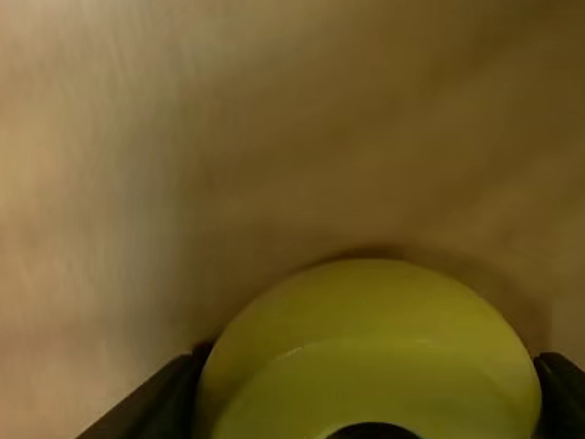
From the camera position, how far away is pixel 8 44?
0.079m

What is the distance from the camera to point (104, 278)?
0.300 ft

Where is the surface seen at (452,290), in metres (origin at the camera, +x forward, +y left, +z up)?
(0.079, -0.021, -0.009)

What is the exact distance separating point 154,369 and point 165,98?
42 millimetres

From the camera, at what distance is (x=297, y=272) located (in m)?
0.089

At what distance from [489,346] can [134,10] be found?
0.061 m

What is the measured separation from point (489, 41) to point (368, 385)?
0.045m

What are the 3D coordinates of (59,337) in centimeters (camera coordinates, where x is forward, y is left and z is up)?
(9.6, 3.4, -1.7)

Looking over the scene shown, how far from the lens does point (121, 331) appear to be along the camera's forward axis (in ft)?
0.310

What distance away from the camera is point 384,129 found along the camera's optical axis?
0.079 m

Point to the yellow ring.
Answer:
[263,424]

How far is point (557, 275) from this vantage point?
0.085m

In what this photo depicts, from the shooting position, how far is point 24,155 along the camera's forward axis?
8.5 centimetres

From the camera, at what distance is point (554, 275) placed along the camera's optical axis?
85mm

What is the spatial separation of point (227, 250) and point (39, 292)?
0.028m
